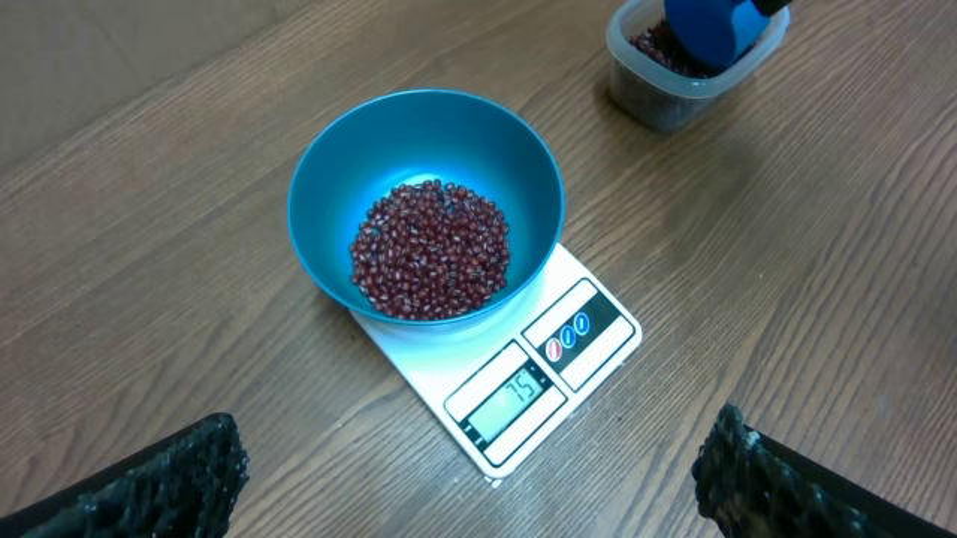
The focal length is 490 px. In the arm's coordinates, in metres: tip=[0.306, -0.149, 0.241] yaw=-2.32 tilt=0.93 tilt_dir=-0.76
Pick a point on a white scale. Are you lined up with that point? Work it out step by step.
White scale: at (503, 371)
Going straight down, the gripper lands at: (471, 493)
Gap right in the picture ≈ 0.020 m
Gap up in the picture ≈ 0.076 m
Picture right, in the arm's axes = (cos(yaw), sin(yaw)) = (cos(-2.32), sin(-2.32)) = (-0.681, -0.732)
Picture up, in the arm's axes = (-sin(yaw), cos(yaw)) = (0.732, -0.681)
Move = gap right * picture right + gap up * picture up = 0.020 * (-0.681, -0.732) + 0.076 * (0.732, -0.681) = (0.042, -0.066) m
Target = tip + move = (0.306, -0.149) + (0.042, -0.066) = (0.348, -0.215) m
Length of the move = sqrt(0.042^2 + (-0.066)^2) = 0.078 m
Lined up (within 0.02 m)? 0.078 >= 0.02, so no
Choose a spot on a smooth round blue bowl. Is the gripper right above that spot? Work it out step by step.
Smooth round blue bowl: at (420, 135)
Going straight down, the gripper lands at: (471, 493)
Gap right in the picture ≈ -0.041 m
Gap up in the picture ≈ 0.236 m
Picture right, in the arm's axes = (cos(yaw), sin(yaw)) = (cos(-2.32), sin(-2.32)) = (-0.681, -0.732)
Picture up, in the arm's axes = (-sin(yaw), cos(yaw)) = (0.732, -0.681)
Move = gap right * picture right + gap up * picture up = -0.041 * (-0.681, -0.732) + 0.236 * (0.732, -0.681) = (0.201, -0.131) m
Target = tip + move = (0.306, -0.149) + (0.201, -0.131) = (0.507, -0.280) m
Length of the move = sqrt(0.201^2 + (-0.131)^2) = 0.240 m
Lined up (within 0.02 m)? 0.240 >= 0.02, so no
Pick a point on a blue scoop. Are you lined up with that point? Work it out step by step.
Blue scoop: at (719, 27)
Going straight down, the gripper lands at: (471, 493)
Gap right in the picture ≈ 0.190 m
Gap up in the picture ≈ 0.331 m
Picture right, in the arm's axes = (cos(yaw), sin(yaw)) = (cos(-2.32), sin(-2.32)) = (-0.681, -0.732)
Picture up, in the arm's axes = (-sin(yaw), cos(yaw)) = (0.732, -0.681)
Move = gap right * picture right + gap up * picture up = 0.190 * (-0.681, -0.732) + 0.331 * (0.732, -0.681) = (0.113, -0.364) m
Target = tip + move = (0.306, -0.149) + (0.113, -0.364) = (0.419, -0.513) m
Length of the move = sqrt(0.113^2 + (-0.364)^2) = 0.381 m
Lined up (within 0.02 m)? 0.381 >= 0.02, so no
